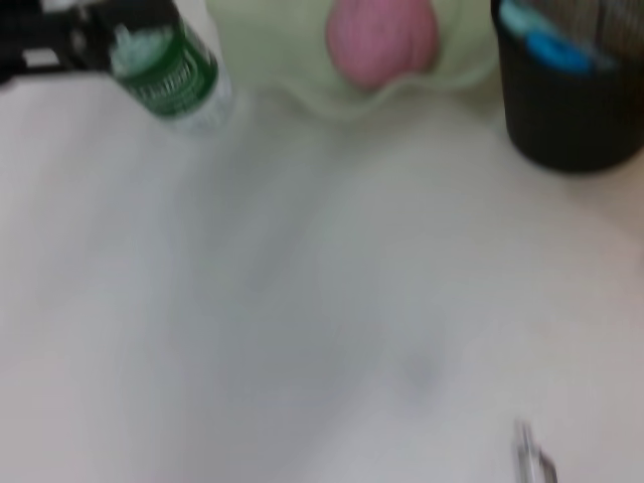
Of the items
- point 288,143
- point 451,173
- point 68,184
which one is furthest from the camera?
point 68,184

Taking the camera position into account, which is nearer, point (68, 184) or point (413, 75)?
point (413, 75)

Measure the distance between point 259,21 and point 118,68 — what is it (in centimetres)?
11.4

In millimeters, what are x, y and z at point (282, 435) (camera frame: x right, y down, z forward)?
(-25, 105, 334)

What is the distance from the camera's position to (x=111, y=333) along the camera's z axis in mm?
391

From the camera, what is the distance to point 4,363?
0.410 meters

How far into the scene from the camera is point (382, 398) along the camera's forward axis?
12.74 inches

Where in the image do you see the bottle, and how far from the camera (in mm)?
(165, 69), 358 mm

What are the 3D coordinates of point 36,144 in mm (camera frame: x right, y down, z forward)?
(-224, -75, 471)

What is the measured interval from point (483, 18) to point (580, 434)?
245mm

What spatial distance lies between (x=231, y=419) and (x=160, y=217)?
14.2 cm

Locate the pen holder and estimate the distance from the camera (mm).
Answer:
(570, 90), 264 mm

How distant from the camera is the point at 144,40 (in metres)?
0.339

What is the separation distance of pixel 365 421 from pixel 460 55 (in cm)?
22.6

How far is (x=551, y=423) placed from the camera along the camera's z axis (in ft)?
0.968

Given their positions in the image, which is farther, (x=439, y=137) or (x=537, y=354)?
(x=439, y=137)

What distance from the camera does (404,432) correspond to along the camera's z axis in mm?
315

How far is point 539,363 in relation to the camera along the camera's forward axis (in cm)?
30.5

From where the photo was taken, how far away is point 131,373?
0.376 metres
